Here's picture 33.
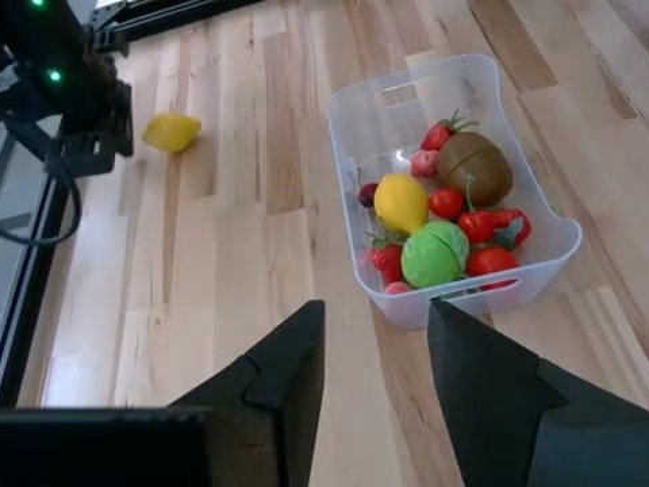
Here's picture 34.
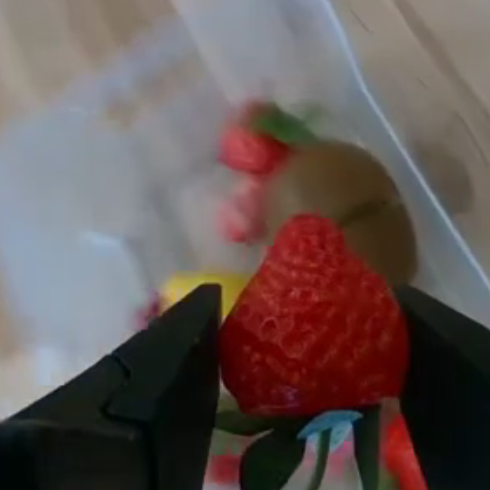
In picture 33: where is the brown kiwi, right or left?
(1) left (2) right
2
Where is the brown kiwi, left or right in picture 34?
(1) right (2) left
1
